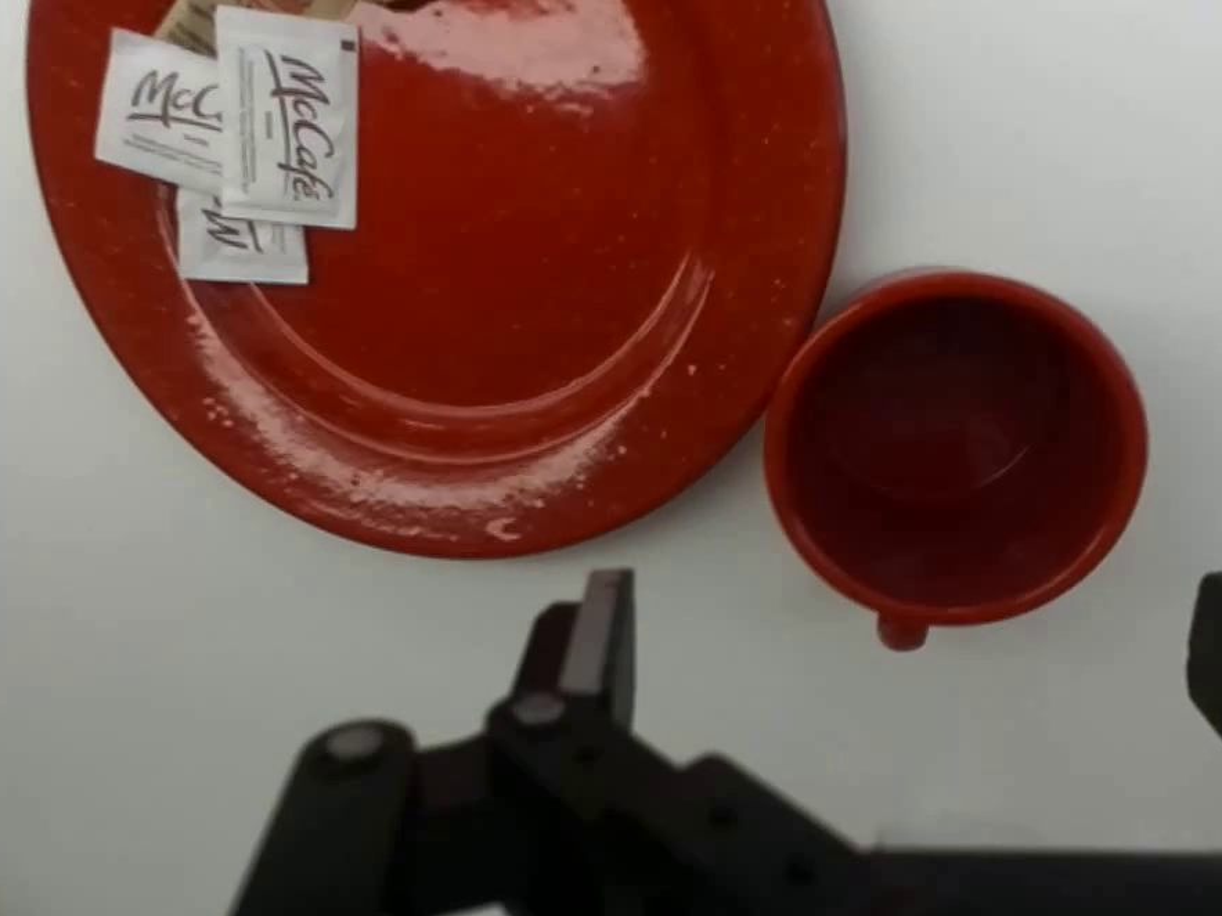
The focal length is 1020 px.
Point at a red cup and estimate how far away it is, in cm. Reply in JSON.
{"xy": [958, 417], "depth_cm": 32.7}
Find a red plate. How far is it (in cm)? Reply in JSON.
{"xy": [467, 399], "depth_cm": 35.2}
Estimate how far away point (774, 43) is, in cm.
29.0
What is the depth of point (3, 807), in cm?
45.0
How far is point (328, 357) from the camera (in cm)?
35.3
